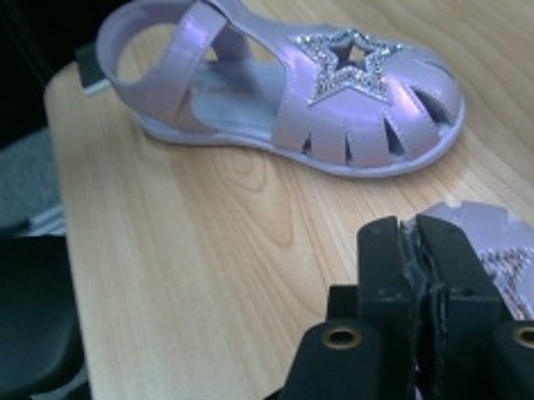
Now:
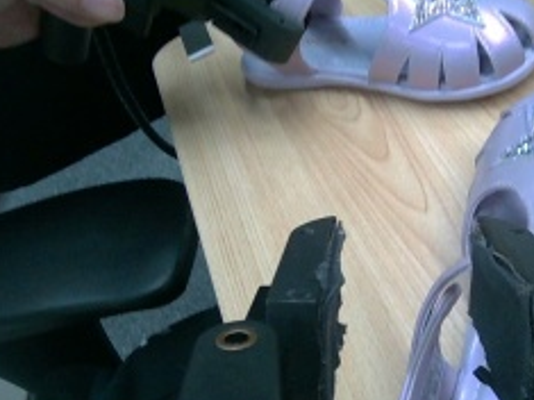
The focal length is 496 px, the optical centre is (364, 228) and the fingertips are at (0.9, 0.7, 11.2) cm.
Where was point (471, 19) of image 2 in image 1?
[378, 94]
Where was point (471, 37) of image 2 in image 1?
[378, 115]
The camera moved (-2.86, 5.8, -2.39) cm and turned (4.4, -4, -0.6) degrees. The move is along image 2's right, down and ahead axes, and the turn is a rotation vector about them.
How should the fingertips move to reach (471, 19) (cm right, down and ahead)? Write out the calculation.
Same point in image 1: (378, 94)
Lens distortion: small
With the camera's turn undone = (378, 94) rotated by (-4.4, 4, 0.6) degrees = (413, 134)
Parallax in y = 134 − 19 = 115 px
Pixels from centre = 134 − 228 = -94 px
Depth = (focal length × move down − pixels from centre × move ahead) / parallax = (496 × 5.8 − (-94) × (-2.39)) / 115 = (2876.8 − 224.66) / 115 = 2652.14 / 115 = 23.1 cm
Right of the camera = (x − centre x) × depth / focal length = (471 − 364) × 23.1 / 496 = 5.0 cm
Down from the camera = (y − centre y) × depth / focal length = (19 − 228) × 23.1 / 496 = -9.7 cm
Offset = (right, down, depth) − fingertips = (5.0, -9.7, 23.1) − (0.9, 0.7, 11.2) = (4.1, -10.4, 11.9) cm
Between the fingers? no
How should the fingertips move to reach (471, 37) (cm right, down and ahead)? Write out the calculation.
Same point in image 1: (378, 115)
Lens distortion: small
With the camera's turn undone = (378, 115) rotated by (-4.4, 4, 0.6) degrees = (413, 154)
Parallax in y = 154 − 37 = 117 px
Pixels from centre = 154 − 228 = -74 px
Depth = (focal length × move down − pixels from centre × move ahead) / parallax = (496 × 5.8 − (-74) × (-2.39)) / 117 = (2876.8 − 176.86) / 117 = 2699.94 / 117 = 23.1 cm
Right of the camera = (x − centre x) × depth / focal length = (471 − 364) × 23.1 / 496 = 5.0 cm
Down from the camera = (y − centre y) × depth / focal length = (37 − 228) × 23.1 / 496 = -8.9 cm
Offset = (right, down, depth) − fingertips = (5.0, -8.9, 23.1) − (0.9, 0.7, 11.2) = (4.1, -9.6, 11.9) cm
Between the fingers? no
